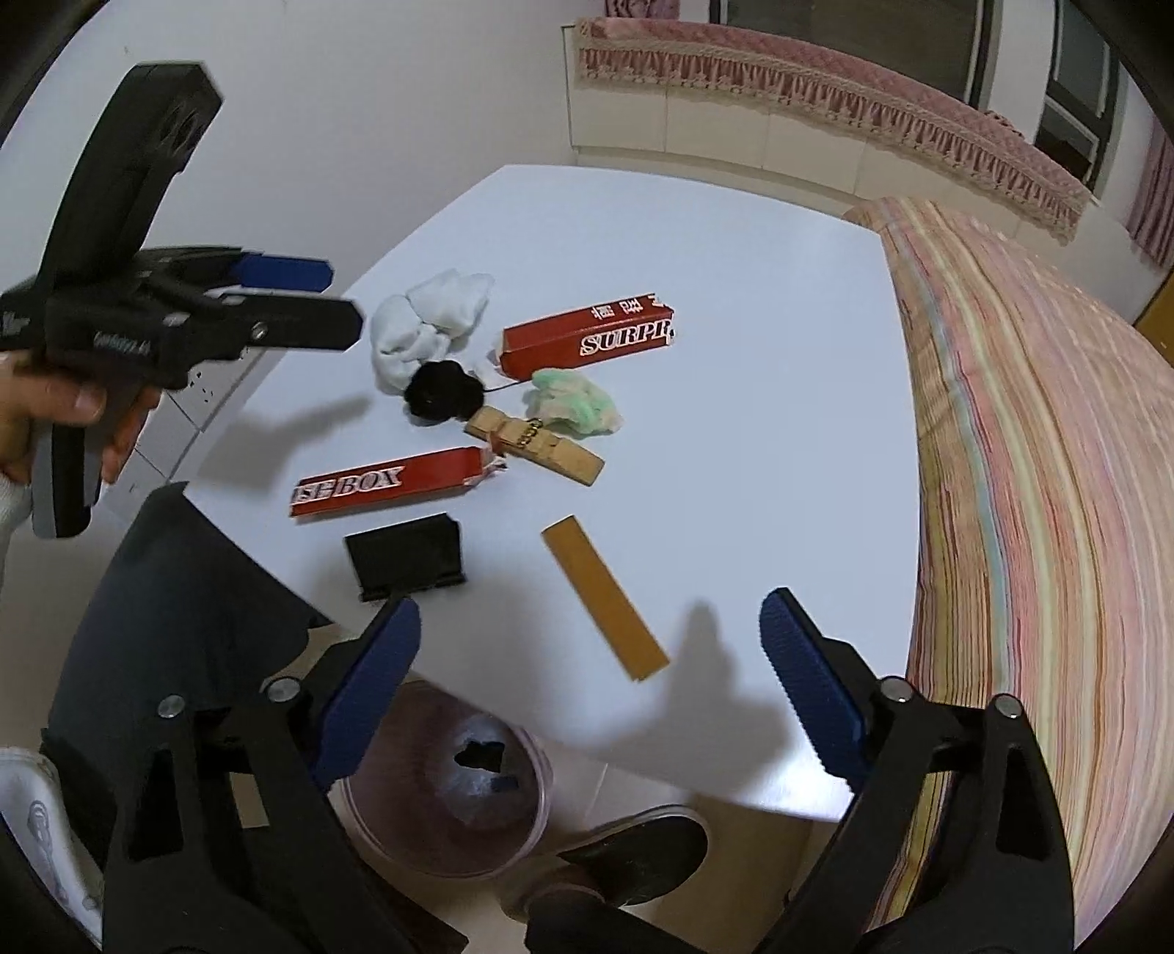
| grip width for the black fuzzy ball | 2.5 cm |
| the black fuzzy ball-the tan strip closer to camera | the tan strip |
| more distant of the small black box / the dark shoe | the dark shoe |
